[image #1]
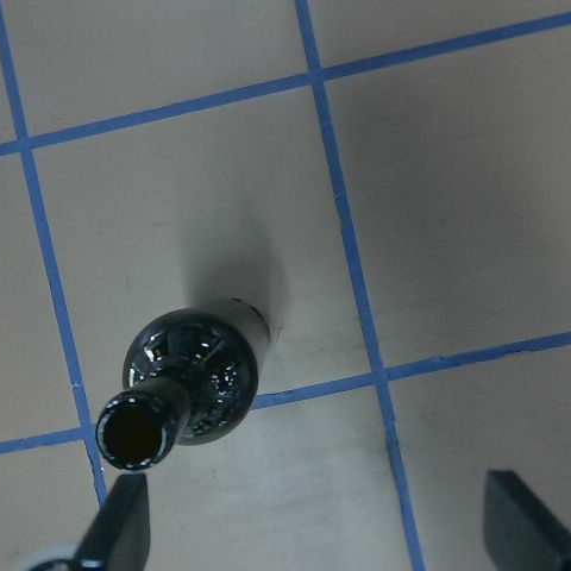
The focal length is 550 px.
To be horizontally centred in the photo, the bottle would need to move right.
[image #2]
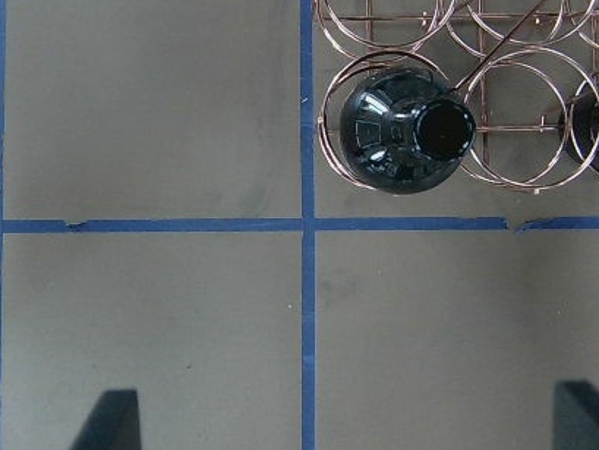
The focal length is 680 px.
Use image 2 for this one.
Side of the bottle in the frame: right.
